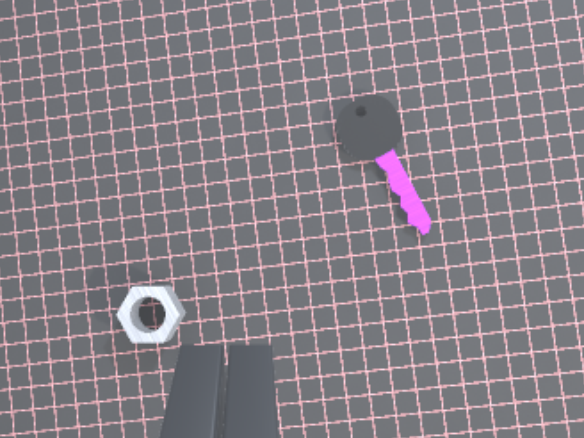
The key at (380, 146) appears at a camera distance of 253 mm.
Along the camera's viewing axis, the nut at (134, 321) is 252 mm out.
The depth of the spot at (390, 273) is 253 mm.
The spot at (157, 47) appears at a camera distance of 265 mm.
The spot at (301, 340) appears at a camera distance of 255 mm.
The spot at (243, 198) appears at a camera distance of 259 mm.
